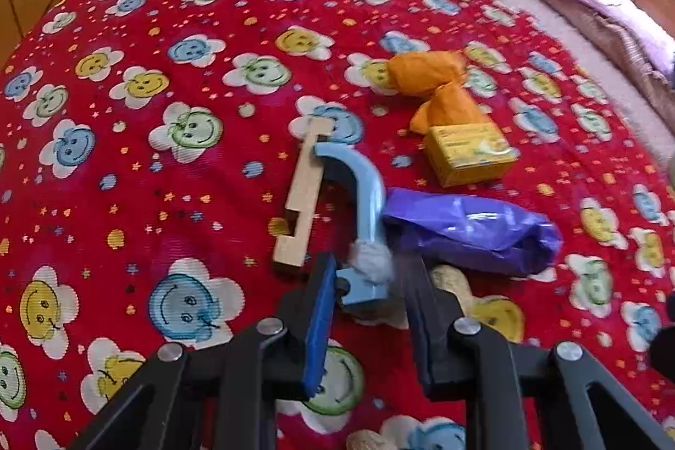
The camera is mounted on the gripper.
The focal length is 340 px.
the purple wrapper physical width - 29 millimetres
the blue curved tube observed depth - 129 millimetres
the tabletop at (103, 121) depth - 138 millimetres
